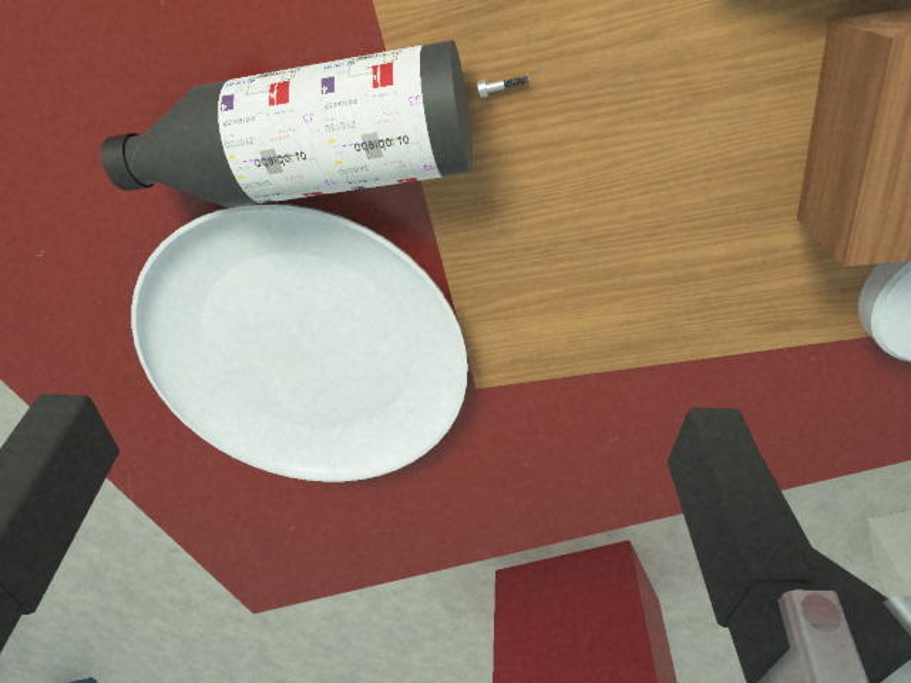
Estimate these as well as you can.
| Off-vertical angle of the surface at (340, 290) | 90° |
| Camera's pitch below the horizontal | 56° |
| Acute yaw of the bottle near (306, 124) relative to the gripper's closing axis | 11° |
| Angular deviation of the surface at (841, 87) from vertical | 0° |
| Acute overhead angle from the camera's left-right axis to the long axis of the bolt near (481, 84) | 13° |
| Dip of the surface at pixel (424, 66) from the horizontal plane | 54° |
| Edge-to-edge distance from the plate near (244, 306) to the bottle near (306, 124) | 8 mm |
